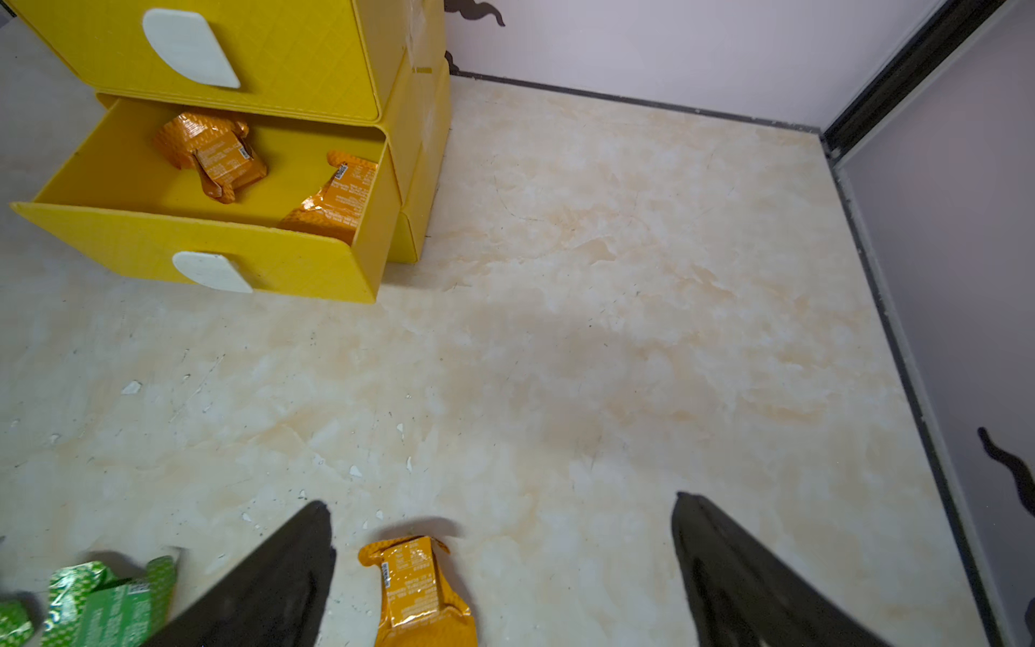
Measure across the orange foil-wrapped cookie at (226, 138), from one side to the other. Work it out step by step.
True span ≈ 5.2 cm
Opposite edges: (196, 169), (243, 121)
Apparent span = sqrt((243 - 196)^2 + (169 - 121)^2) = 67 px
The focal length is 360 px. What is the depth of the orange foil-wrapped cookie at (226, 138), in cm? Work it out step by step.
Distance from the camera = focal length * true span / apparent span = 360 * 5.2 / 67 = 27.9 cm
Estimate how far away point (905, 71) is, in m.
0.438
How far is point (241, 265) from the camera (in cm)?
22.7
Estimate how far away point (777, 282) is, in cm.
38.6
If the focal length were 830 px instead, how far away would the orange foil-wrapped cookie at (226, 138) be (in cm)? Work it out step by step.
Distance from the camera = focal length * true span / apparent span = 830 * 5.2 / 67 = 64.4 cm
